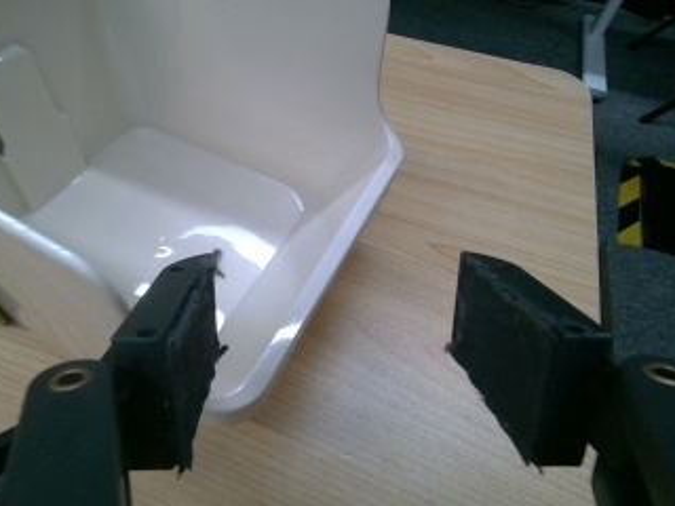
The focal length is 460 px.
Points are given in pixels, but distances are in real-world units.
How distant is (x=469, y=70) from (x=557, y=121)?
0.072 metres

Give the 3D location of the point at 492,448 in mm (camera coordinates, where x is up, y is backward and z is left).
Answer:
(-74, -179, -58)

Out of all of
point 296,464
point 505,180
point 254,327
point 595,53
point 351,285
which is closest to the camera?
point 296,464

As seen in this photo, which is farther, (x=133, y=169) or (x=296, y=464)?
(x=133, y=169)

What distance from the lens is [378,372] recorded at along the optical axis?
0.630 feet

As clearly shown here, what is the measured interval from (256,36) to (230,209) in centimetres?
8.3

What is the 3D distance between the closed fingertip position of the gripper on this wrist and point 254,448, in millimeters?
91

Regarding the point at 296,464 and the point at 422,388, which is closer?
the point at 296,464

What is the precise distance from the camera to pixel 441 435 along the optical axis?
0.180 meters

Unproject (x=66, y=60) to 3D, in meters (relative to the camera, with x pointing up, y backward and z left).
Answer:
(0.089, -0.200, 0.125)

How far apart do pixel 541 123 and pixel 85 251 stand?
28.2cm

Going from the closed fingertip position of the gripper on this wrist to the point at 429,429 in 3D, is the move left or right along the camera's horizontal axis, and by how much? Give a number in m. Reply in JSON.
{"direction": "right", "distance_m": 0.036}

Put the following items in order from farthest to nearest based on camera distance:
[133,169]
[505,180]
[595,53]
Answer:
[595,53]
[505,180]
[133,169]

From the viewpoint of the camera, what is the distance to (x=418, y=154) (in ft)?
0.907

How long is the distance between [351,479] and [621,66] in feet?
6.083

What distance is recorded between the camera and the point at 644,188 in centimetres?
123.0

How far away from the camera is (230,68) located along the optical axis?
0.206 m

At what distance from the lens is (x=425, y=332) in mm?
206

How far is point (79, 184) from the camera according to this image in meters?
0.225

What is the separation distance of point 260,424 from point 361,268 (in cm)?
8.6

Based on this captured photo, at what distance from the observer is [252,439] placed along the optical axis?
0.170m

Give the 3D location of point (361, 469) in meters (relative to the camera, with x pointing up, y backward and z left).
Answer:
(-0.079, -0.169, -0.009)

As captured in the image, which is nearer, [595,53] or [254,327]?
[254,327]

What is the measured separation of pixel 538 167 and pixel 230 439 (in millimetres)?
228

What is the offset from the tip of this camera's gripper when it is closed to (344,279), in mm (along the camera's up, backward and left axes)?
(-6, -104, -4)

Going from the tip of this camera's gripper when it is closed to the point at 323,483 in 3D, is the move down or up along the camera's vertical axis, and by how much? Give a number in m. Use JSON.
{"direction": "down", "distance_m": 0.076}

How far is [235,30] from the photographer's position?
19.1cm
